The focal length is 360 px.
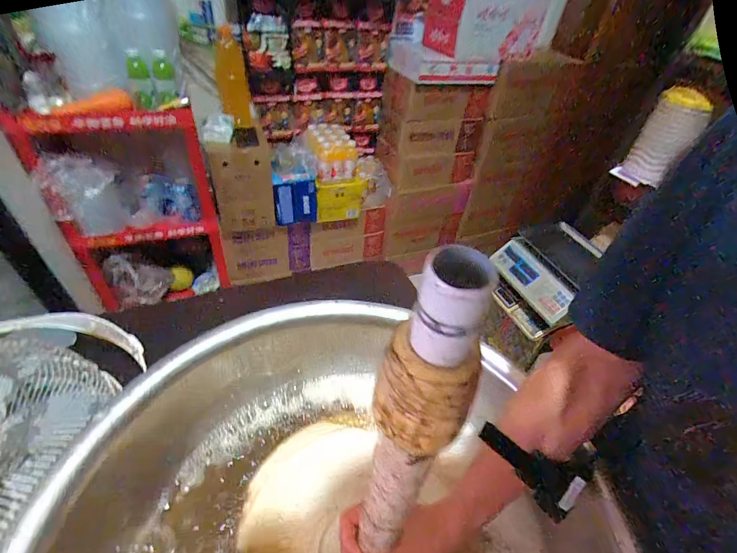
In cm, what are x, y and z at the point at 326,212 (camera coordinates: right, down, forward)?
(-17.9, -26.9, 151.8)

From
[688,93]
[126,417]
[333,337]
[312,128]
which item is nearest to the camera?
[126,417]

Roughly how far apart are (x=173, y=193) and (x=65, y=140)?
1.070ft

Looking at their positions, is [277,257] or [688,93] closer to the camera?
[688,93]

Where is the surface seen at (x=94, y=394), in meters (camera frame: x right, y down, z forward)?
(-0.386, 0.166, 0.508)

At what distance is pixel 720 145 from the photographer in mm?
967

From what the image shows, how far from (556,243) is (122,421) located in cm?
121.4

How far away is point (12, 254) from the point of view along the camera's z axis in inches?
38.75

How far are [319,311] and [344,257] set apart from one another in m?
1.17

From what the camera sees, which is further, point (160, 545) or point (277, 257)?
point (277, 257)

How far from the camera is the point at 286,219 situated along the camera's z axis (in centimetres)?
147.7

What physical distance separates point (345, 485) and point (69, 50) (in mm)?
1255

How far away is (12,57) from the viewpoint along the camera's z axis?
0.88m

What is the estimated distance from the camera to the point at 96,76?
1.01 meters

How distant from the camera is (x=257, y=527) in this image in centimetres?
47.2

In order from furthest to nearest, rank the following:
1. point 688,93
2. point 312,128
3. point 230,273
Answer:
point 230,273 > point 312,128 > point 688,93

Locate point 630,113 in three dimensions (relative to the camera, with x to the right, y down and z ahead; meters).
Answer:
(0.722, -0.451, 0.993)

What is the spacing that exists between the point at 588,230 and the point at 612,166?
0.674 feet

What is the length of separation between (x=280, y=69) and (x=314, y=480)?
4.418ft

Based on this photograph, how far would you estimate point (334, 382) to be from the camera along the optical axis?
61.9 centimetres

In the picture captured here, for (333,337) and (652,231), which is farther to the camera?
(652,231)

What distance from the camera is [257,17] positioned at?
1.09m

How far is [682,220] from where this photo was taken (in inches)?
42.02
